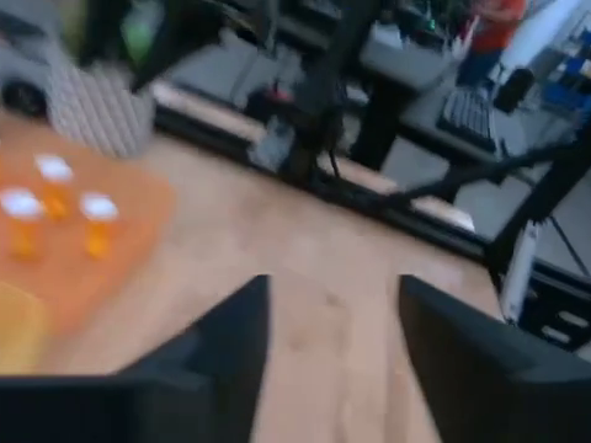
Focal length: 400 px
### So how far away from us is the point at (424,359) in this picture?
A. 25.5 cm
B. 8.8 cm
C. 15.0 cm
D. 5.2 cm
B.

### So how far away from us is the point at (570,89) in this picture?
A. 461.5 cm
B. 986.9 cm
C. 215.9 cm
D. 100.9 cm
A.

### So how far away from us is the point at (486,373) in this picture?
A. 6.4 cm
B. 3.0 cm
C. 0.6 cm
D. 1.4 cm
A.

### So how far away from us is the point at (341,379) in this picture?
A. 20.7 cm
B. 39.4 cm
B.

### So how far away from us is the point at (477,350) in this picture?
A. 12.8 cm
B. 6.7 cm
B.

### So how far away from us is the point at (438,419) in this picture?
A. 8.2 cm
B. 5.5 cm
A.

